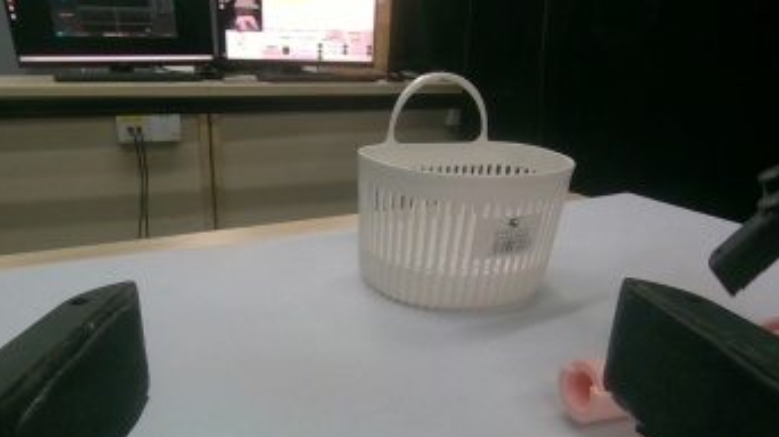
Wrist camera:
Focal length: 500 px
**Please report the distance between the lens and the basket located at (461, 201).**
Maybe 31.3 centimetres.

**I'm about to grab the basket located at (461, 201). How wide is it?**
Just about 14.3 centimetres.

